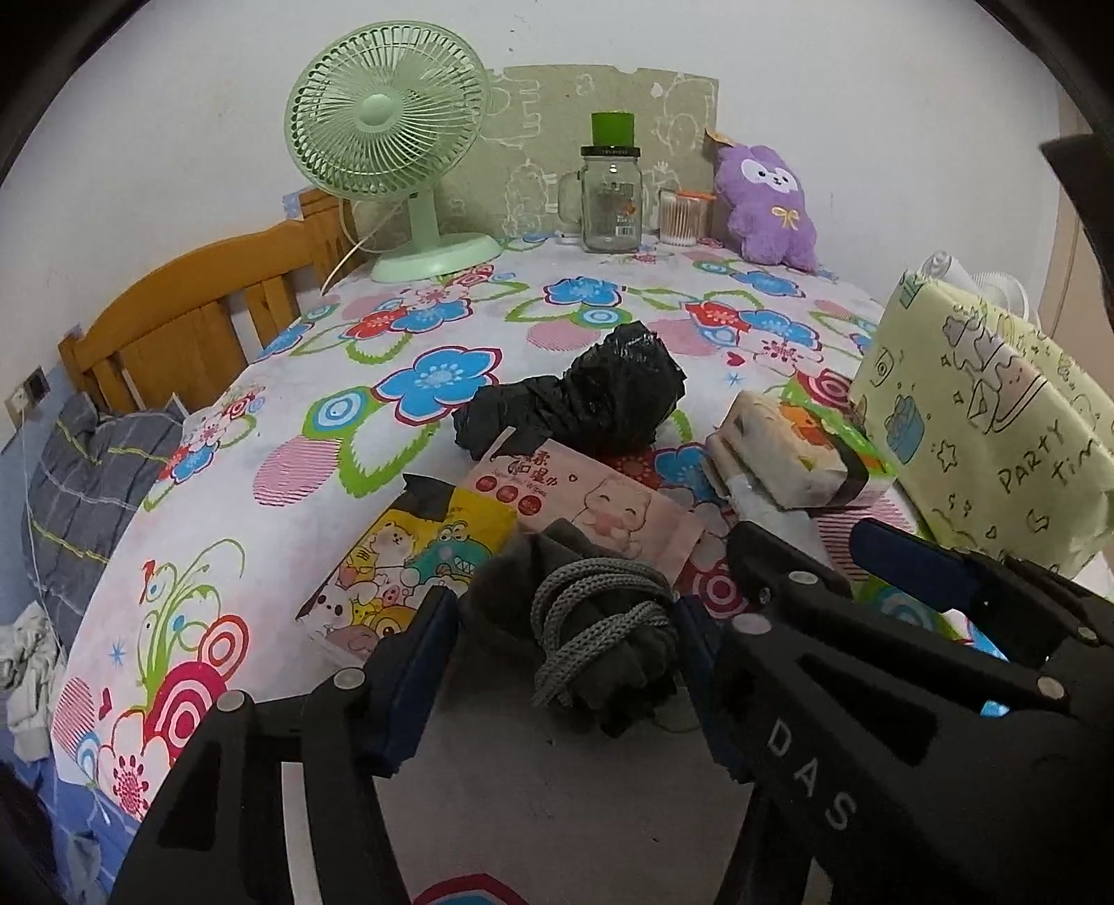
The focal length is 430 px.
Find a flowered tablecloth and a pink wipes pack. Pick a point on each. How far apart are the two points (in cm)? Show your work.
Flowered tablecloth: pixel (313, 418), depth ≈ 23.8 cm
Pink wipes pack: pixel (591, 502), depth ≈ 16.3 cm
Difference across the image ≈ 17.6 cm
Depth difference = 23.8 - 16.3 = 7.5 cm
Distance = √(difference across the image² + depth difference²) = √(17.6² + 7.5²) = 19.1 cm
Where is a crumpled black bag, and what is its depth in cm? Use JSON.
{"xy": [584, 411], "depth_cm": 18.9}
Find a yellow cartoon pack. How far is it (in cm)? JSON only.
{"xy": [418, 551], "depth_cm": 13.3}
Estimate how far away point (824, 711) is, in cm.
4.3
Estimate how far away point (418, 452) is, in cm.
20.7
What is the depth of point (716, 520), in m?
0.17
